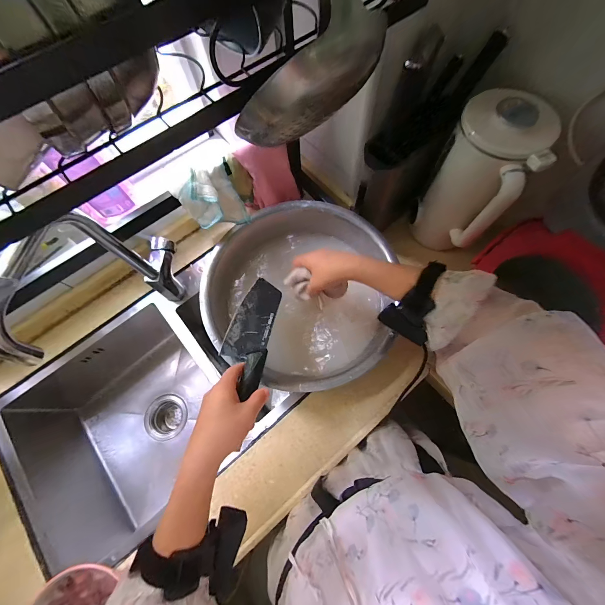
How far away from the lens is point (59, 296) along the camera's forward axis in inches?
23.16

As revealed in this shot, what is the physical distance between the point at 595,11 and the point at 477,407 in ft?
1.941

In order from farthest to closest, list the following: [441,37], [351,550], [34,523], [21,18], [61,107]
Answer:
[34,523] > [441,37] > [351,550] > [61,107] > [21,18]

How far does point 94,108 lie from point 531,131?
1.883ft

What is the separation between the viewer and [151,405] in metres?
0.736

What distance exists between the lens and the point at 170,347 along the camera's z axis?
813 millimetres

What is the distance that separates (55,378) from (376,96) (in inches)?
40.70

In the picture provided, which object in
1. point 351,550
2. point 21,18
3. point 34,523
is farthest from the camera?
point 34,523

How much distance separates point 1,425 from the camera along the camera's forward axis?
55.2 centimetres

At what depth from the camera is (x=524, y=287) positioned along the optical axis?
588 mm

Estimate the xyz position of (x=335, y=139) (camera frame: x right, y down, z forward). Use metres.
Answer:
(0.071, -0.348, 0.587)

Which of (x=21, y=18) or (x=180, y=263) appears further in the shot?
(x=180, y=263)

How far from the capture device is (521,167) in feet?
1.314

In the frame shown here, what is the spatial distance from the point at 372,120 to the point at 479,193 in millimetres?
225

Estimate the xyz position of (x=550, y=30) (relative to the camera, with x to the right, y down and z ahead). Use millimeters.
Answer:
(417, -456, 461)

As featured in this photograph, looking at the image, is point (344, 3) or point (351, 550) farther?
point (351, 550)

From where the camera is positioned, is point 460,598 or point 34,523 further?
point 34,523

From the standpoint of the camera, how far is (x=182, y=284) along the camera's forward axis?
0.646 metres

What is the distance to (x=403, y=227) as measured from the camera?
633 millimetres

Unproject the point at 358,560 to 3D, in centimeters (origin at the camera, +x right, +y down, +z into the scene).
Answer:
(5.3, 24.3, 25.9)

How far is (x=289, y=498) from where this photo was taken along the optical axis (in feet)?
1.587

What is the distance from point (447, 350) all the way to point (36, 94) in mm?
481

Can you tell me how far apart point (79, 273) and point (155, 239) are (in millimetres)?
183
